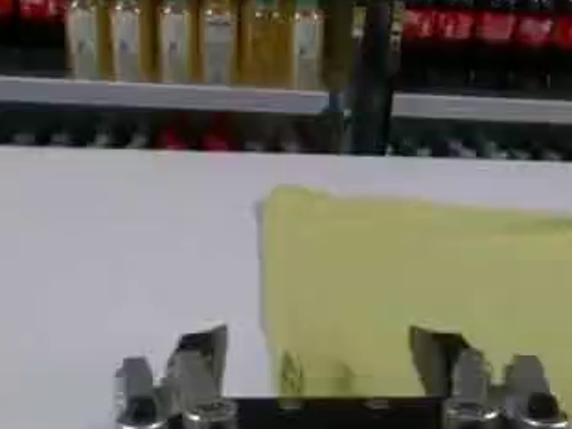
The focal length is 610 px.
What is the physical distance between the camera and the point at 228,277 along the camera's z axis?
13.64 inches

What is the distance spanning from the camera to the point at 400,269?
0.37 m

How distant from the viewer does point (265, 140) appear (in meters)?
1.23

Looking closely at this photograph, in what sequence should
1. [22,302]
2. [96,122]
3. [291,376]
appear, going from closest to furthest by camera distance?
[291,376] → [22,302] → [96,122]

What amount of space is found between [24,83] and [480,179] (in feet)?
2.47

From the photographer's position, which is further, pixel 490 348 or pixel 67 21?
pixel 67 21

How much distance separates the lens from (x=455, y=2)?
1.02m

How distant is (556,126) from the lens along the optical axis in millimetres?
1314

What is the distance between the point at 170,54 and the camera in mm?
993

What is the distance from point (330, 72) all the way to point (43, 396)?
0.83 meters

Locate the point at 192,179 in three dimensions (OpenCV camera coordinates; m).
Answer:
(-0.072, -0.027, 0.470)

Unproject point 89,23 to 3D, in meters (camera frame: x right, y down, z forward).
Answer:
(-0.314, -0.306, 0.958)

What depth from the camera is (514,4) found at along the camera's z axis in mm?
1027

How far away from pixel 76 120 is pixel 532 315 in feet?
3.49

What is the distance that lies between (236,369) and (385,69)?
29.18 inches

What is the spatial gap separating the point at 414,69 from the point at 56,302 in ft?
2.87

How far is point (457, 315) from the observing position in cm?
32.8

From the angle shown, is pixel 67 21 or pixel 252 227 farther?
pixel 67 21

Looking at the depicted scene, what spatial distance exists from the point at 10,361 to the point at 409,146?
108.2cm

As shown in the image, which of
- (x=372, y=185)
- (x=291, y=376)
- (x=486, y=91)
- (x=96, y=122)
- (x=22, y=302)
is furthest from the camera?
(x=96, y=122)

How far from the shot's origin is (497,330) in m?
0.32

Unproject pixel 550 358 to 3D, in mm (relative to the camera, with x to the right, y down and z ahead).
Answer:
(131, 71, 301)

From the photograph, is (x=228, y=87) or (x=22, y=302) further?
(x=228, y=87)
